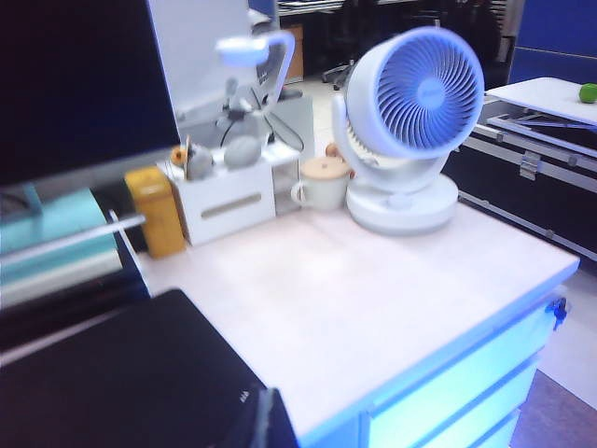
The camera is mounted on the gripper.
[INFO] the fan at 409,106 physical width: 22.2 cm
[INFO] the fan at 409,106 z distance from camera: 65.4 cm
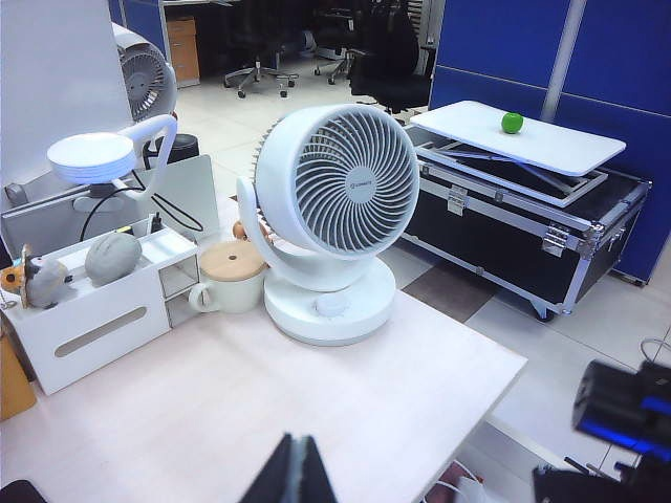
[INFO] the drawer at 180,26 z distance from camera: 421.7 cm
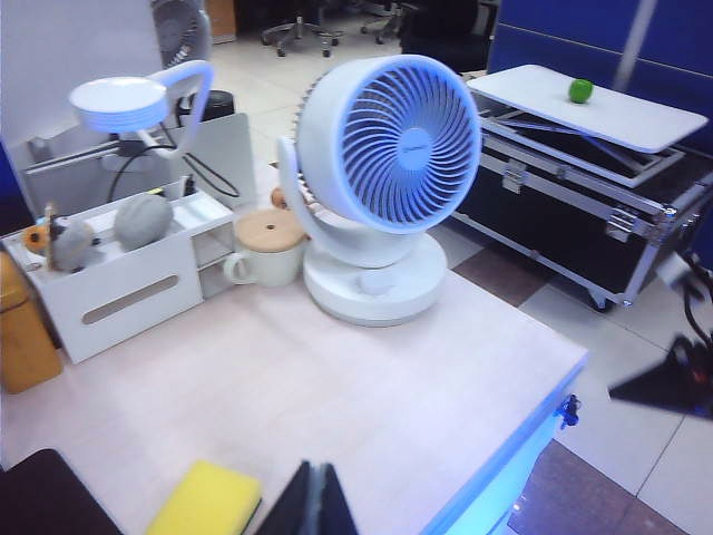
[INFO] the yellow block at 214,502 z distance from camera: 45.0 cm
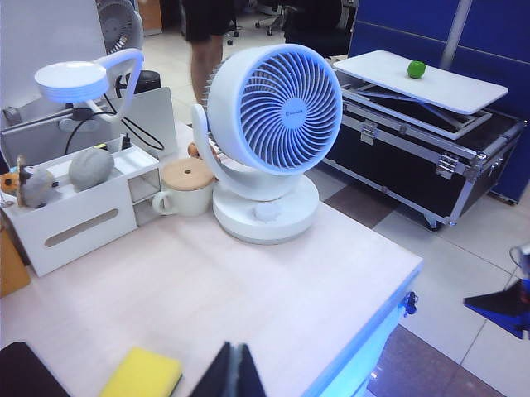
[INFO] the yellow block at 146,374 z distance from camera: 45.0 cm
